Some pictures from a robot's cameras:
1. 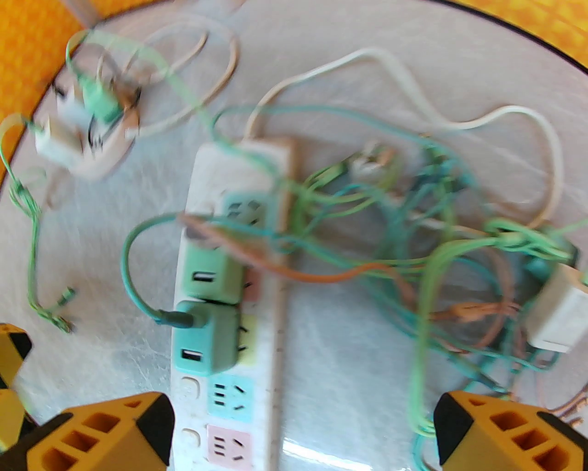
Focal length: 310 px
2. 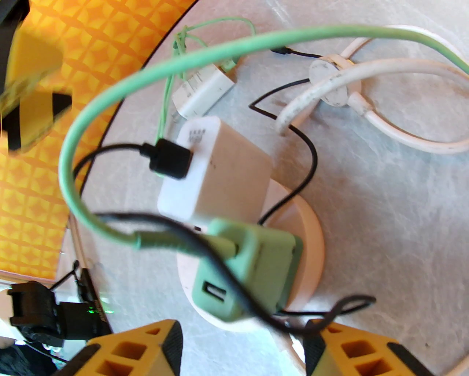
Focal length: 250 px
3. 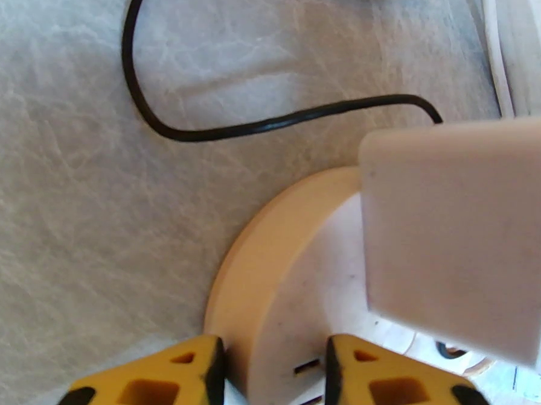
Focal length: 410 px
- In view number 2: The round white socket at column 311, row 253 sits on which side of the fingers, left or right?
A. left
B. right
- B
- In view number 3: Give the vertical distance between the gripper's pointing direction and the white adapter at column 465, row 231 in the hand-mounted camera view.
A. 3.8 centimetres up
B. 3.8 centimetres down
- A
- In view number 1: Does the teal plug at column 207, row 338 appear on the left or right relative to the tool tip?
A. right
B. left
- B
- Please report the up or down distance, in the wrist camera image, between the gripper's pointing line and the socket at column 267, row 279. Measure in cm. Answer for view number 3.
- 1.7 centimetres up
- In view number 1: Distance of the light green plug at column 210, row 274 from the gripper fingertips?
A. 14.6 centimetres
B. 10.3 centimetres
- B
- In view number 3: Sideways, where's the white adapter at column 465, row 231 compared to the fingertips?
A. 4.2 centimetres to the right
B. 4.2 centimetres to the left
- A
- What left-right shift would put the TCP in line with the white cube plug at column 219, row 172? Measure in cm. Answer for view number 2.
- 0.9 centimetres to the left
